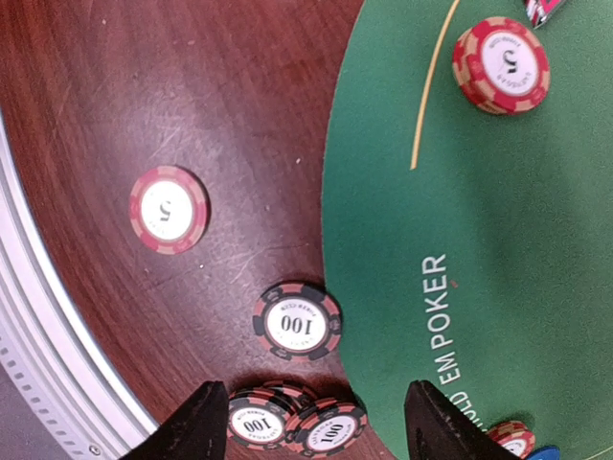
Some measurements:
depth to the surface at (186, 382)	0.153 meters
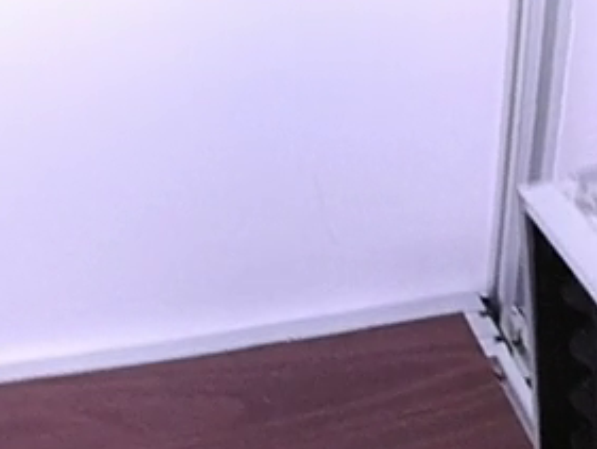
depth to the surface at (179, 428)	0.435 meters
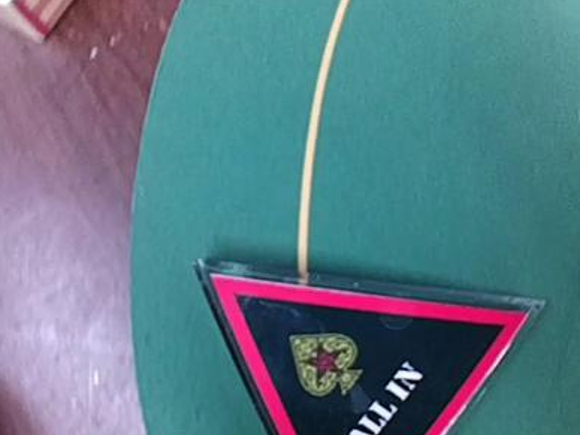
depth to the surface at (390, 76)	0.106 meters
